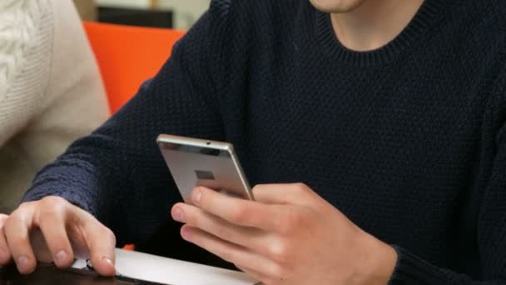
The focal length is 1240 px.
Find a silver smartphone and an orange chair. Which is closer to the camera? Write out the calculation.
Silver smartphone: pixel (204, 166), depth ≈ 113.3 cm
Orange chair: pixel (128, 58), depth ≈ 180.1 cm
Comparison: 113.3 < 180.1
Answer: silver smartphone
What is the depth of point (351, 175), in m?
1.413
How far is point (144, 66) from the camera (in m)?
1.793
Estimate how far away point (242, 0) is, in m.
1.501
